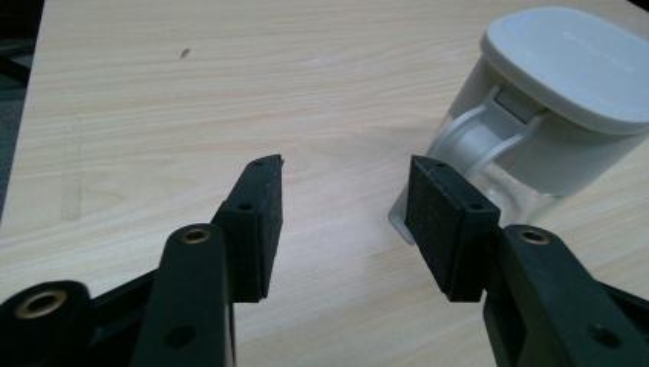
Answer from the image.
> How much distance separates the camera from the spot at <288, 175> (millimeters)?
223
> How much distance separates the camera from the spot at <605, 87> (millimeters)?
122
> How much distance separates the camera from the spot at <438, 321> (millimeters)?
178
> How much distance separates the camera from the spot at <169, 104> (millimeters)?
247
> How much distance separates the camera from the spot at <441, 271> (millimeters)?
90
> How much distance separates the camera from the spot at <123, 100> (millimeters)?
243
